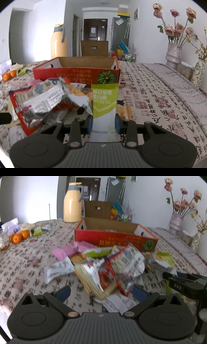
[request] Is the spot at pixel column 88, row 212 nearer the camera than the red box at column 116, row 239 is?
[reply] No
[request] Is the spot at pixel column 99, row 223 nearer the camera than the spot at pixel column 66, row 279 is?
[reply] No
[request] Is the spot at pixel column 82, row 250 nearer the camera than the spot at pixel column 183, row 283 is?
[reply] No
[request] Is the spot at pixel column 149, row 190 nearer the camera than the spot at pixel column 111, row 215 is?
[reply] Yes
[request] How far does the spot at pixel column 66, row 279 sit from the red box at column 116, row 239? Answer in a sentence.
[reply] The spot at pixel column 66, row 279 lies at a distance from the red box at column 116, row 239 of about 216 millimeters.
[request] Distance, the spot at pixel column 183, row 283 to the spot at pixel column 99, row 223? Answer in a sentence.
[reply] The real-world distance between the spot at pixel column 183, row 283 and the spot at pixel column 99, row 223 is approximately 487 millimeters.
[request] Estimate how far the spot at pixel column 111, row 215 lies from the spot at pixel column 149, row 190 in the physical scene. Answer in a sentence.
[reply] Going straight from the spot at pixel column 149, row 190 to the spot at pixel column 111, row 215 covers 1016 millimeters.
